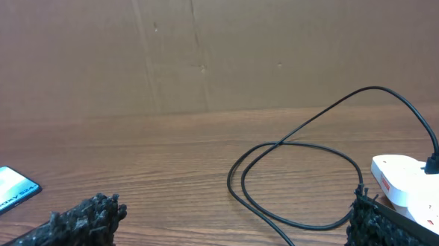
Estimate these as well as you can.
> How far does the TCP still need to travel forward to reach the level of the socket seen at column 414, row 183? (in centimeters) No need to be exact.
Approximately 14 centimeters.
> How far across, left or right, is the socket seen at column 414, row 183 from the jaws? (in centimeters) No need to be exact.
My estimate is 20 centimeters right.
